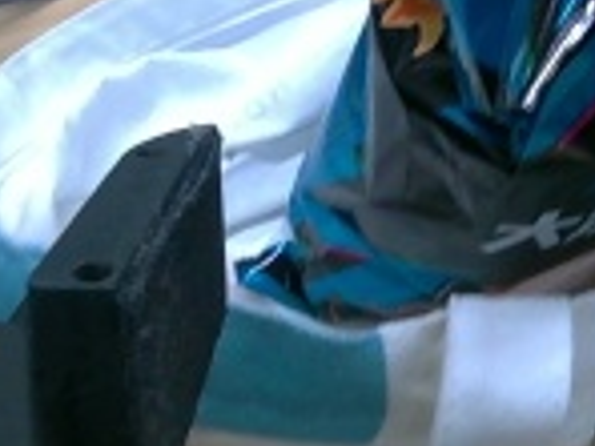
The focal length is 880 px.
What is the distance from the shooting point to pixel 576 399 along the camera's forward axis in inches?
7.09

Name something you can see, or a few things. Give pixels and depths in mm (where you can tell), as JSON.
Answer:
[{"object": "white tote bag", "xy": [110, 142]}, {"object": "chip bag", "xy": [592, 122], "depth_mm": 164}]

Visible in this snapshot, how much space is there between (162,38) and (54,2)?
0.506 ft

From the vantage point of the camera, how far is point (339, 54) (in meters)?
0.352

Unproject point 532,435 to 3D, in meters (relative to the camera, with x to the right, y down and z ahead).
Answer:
(0.043, 0.038, 0.159)

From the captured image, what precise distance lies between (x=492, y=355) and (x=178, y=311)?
86 millimetres

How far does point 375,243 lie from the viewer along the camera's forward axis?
0.703 ft

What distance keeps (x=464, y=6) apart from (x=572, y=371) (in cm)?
7.7

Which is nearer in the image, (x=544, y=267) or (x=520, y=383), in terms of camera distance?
(x=520, y=383)

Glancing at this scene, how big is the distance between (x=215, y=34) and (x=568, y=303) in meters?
0.223

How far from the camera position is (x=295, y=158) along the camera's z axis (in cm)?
33.8

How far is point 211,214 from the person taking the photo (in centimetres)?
10.0

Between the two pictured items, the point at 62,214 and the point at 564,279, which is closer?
the point at 564,279

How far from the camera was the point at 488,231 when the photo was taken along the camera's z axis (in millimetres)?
192

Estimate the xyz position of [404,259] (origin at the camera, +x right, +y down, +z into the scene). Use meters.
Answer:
(0.026, 0.008, 0.209)

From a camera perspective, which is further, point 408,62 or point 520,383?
point 408,62

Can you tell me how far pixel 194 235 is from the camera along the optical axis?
0.093 meters

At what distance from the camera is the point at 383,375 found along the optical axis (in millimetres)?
170
